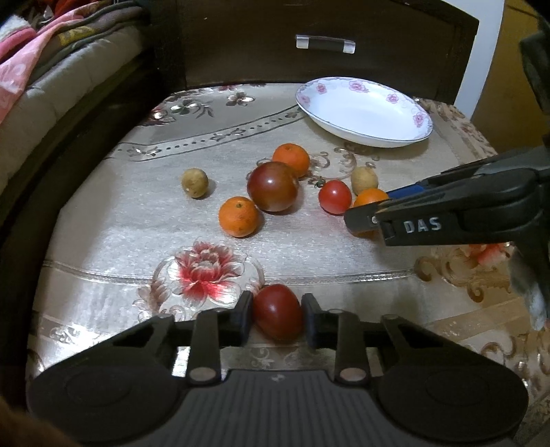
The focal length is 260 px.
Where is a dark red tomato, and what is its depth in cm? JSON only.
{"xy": [277, 311], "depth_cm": 13.9}
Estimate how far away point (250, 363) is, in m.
0.144
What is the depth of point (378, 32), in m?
0.275
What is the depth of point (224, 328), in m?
0.103
